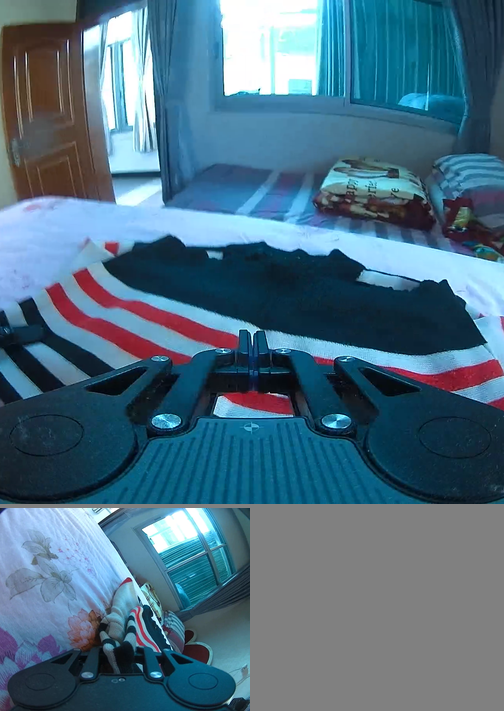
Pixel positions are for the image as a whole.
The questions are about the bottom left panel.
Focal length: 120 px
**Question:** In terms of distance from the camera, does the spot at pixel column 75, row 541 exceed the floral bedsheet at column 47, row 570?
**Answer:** yes

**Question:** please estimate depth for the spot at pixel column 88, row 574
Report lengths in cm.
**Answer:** I'd estimate 16.5 cm.

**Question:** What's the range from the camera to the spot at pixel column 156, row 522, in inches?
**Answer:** I'd say 52.8 in.

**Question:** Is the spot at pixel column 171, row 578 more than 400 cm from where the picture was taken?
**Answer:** no

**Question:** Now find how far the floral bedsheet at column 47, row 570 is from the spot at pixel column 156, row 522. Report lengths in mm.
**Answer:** ~1986 mm

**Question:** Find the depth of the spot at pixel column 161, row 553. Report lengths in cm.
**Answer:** I'd say 163.5 cm.

